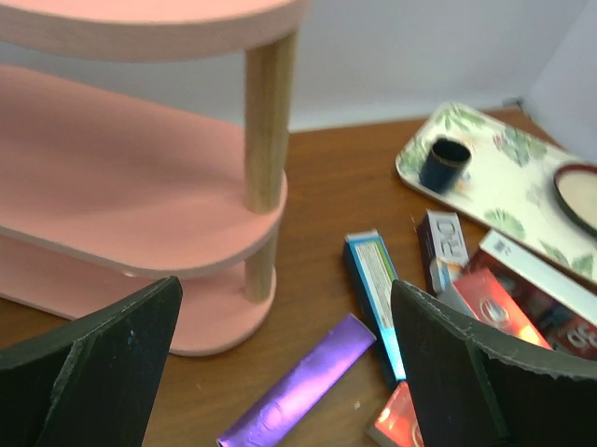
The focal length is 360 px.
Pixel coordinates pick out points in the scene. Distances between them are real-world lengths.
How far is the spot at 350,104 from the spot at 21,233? My estimate is 59.8 cm.
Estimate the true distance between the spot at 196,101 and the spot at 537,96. Best guess: 79.2 cm.
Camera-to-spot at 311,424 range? Approximately 38.0 cm.
